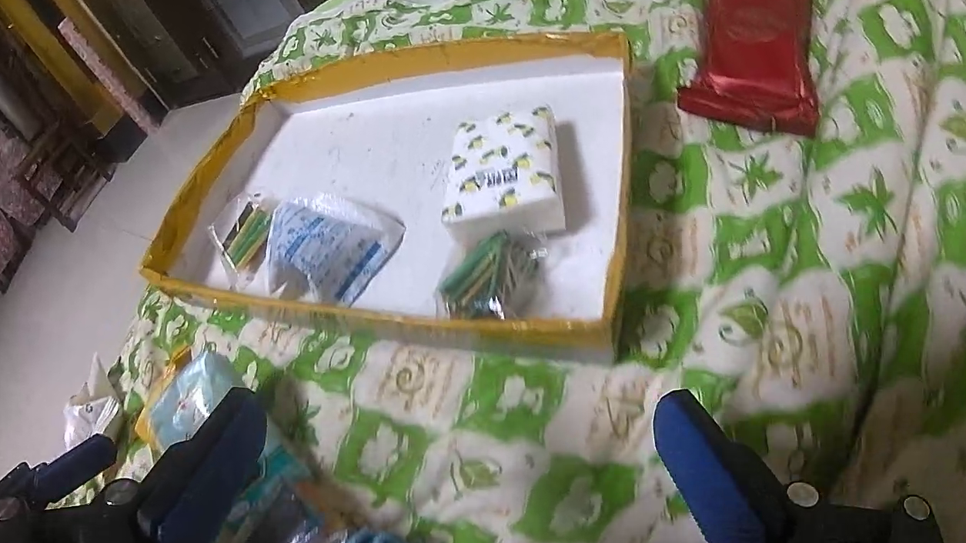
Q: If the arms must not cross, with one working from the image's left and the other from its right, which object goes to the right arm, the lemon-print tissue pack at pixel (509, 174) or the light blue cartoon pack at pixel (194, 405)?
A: the lemon-print tissue pack
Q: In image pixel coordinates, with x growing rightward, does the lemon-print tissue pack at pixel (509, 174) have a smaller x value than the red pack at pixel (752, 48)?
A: yes
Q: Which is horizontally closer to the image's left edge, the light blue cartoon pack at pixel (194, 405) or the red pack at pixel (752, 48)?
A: the light blue cartoon pack
